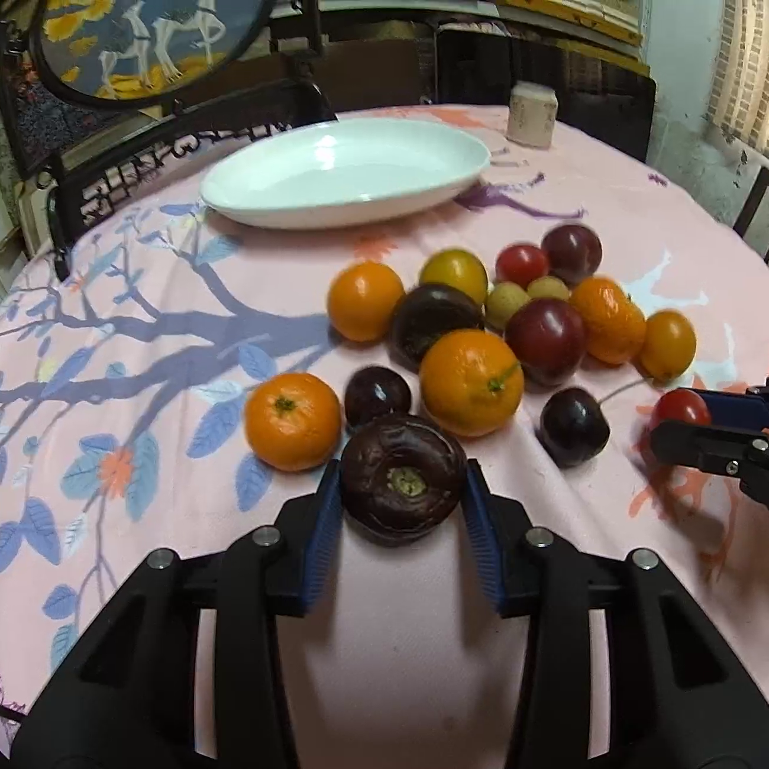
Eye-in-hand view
If this photo were printed on thin paper and viewed through the back against a light, would the cherry tomato at pixel (520, 262) appear to the left or right of the dark brown fruit at pixel (402, 471)? Answer: left
Which direction, right or left in the image, do you nudge the dark brown fruit at pixel (402, 471) to move it nearer the cherry tomato at pixel (520, 262)? Answer: right
